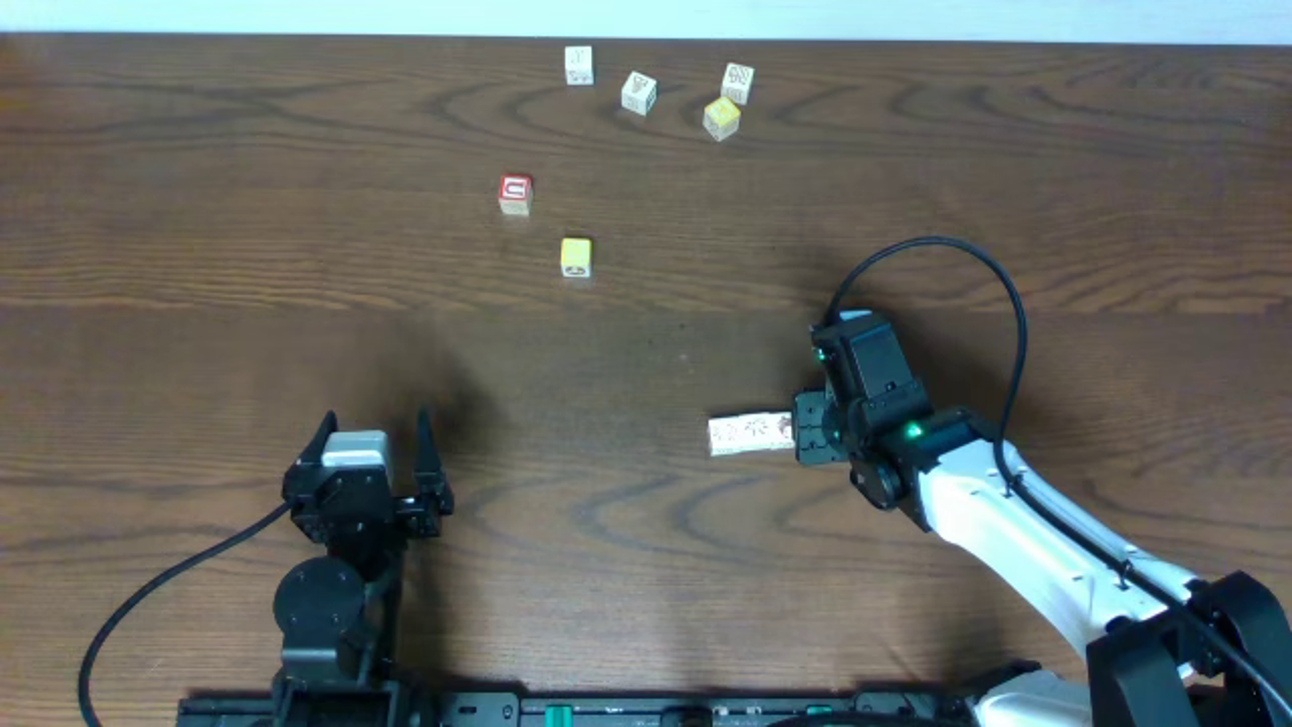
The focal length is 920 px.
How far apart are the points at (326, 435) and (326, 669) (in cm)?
21.5
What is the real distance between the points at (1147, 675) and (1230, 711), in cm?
7.1
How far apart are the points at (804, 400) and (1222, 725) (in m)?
0.405
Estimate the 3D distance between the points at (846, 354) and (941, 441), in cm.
10.1
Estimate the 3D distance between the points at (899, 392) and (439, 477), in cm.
35.2
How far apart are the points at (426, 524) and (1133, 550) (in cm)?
48.6
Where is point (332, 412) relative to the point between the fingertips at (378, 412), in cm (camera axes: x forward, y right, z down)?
-1.2, -3.4, -0.1
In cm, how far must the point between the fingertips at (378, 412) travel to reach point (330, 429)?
4.0
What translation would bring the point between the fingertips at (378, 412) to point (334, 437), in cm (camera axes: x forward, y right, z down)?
-0.5, -3.5, 2.0
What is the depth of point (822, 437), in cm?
80.6
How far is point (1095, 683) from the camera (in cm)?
45.1
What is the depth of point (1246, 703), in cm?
45.9
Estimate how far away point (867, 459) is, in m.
0.660
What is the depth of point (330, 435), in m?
0.755
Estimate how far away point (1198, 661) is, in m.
0.475
